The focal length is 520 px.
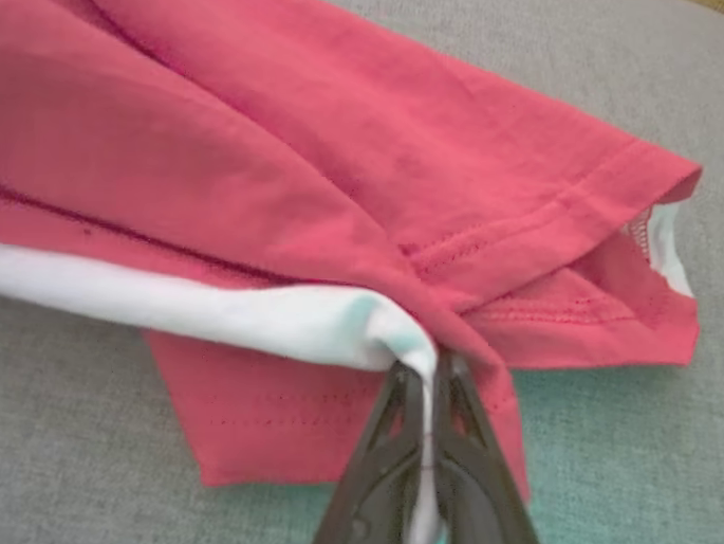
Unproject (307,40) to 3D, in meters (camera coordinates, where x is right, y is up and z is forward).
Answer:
(-0.016, 0.071, 0.172)

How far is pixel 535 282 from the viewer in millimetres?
141

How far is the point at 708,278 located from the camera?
0.586 feet

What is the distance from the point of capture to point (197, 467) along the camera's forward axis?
4.82 inches

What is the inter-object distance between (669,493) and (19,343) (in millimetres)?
174

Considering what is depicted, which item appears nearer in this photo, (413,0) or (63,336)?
(63,336)

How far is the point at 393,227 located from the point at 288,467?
2.63 inches

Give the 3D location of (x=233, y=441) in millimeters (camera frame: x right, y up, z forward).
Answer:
(-29, -38, 118)

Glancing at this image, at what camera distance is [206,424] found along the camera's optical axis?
12.0cm

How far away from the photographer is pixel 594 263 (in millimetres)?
152

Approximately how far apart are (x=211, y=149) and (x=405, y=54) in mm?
76

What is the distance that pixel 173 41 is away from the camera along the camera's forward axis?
0.156m

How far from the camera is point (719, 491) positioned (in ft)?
0.444

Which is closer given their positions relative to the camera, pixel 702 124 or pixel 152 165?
pixel 152 165

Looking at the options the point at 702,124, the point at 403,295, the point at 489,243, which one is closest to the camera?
the point at 403,295

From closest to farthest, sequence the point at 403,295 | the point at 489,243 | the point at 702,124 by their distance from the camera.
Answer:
1. the point at 403,295
2. the point at 489,243
3. the point at 702,124

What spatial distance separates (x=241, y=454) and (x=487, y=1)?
0.776ft

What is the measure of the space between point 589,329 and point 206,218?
0.102 metres

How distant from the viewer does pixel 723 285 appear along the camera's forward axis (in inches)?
7.04

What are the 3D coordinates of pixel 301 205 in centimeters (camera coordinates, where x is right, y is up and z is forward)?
(-1.4, 1.5, 12.9)

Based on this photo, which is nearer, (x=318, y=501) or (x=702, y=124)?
(x=318, y=501)

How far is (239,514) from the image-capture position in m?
0.119

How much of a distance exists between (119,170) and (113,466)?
67mm
